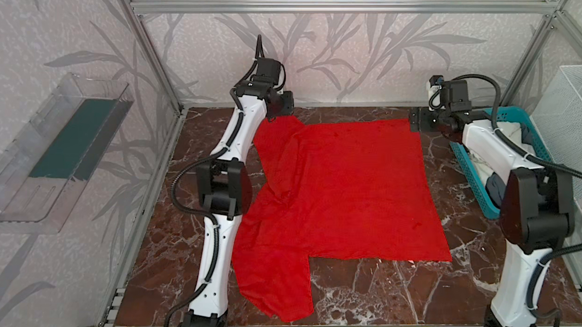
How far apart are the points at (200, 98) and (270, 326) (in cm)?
80.9
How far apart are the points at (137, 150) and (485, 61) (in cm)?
115.7
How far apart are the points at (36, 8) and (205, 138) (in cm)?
56.3
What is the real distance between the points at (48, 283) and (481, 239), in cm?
101.5
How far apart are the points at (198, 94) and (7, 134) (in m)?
0.66
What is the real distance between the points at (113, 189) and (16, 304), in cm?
33.5
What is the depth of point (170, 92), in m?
1.20
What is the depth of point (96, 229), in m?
0.86
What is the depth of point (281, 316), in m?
0.79
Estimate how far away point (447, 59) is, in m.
1.15
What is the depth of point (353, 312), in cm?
80.6
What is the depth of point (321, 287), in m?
0.84
